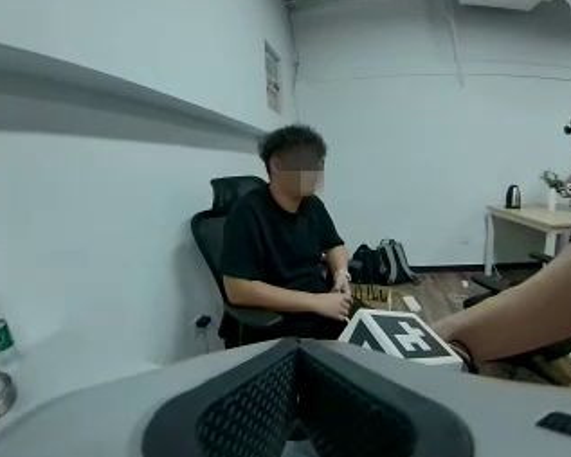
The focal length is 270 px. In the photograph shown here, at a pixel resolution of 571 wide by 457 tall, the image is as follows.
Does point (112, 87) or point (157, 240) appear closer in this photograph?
point (112, 87)

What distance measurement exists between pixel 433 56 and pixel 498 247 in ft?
6.590

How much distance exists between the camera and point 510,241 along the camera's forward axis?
2.292 metres

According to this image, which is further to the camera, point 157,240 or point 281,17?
point 281,17

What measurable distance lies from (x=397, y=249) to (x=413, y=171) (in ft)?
2.518

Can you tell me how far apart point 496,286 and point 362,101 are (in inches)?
78.41

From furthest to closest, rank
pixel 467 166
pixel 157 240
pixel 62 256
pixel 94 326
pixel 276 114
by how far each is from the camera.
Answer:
1. pixel 467 166
2. pixel 276 114
3. pixel 157 240
4. pixel 94 326
5. pixel 62 256

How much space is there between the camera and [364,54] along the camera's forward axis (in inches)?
88.10

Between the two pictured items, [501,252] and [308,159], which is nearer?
[308,159]

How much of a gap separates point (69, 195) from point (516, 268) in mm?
3515

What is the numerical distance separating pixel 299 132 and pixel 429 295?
201.9 centimetres

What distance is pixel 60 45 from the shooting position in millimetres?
462

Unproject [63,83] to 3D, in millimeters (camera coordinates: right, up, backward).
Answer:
(-652, 410, -608)

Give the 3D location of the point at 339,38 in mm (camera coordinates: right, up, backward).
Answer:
(516, 1835, -2249)

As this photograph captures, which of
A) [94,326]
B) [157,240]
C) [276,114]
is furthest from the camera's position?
[276,114]

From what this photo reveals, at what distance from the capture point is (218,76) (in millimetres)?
1192

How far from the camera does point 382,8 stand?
81.52 inches

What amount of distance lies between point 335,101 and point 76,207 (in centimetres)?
233.8

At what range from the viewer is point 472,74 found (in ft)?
6.711

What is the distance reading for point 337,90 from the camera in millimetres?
2383

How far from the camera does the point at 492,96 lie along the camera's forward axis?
6.721 feet

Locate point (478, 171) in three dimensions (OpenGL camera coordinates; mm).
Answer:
(1867, 529, -2263)

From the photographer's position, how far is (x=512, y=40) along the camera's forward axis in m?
1.835
